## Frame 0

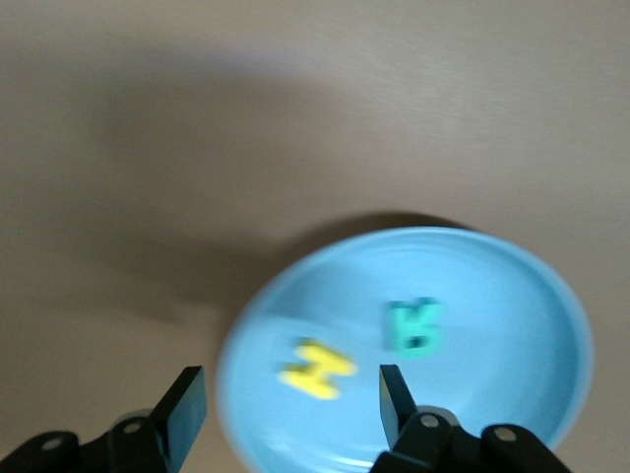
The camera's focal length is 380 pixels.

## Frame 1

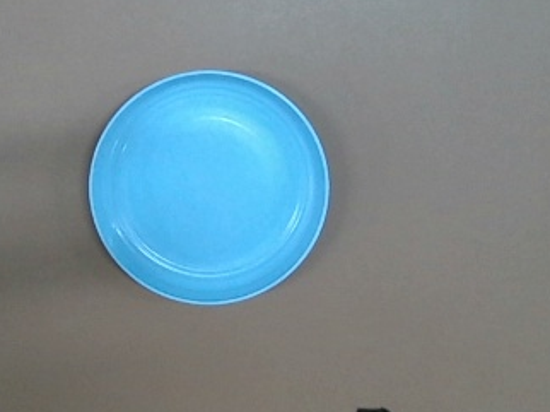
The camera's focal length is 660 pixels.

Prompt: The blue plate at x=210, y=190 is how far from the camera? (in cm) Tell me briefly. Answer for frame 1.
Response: Roughly 55.9 cm.

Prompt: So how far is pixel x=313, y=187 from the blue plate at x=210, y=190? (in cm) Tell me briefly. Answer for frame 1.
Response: 8.6 cm

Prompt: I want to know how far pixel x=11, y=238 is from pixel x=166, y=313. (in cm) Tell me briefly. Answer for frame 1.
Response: Estimated: 15.2 cm.

